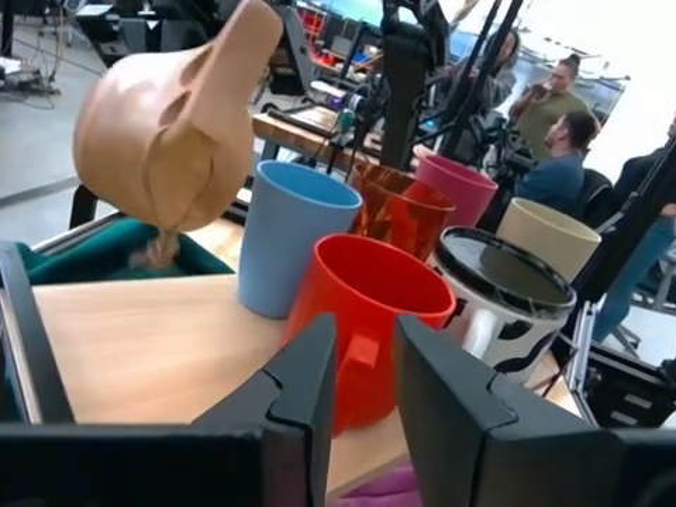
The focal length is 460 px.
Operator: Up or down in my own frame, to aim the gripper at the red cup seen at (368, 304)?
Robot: down
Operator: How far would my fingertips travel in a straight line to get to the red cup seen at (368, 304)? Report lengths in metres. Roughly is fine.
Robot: 0.11
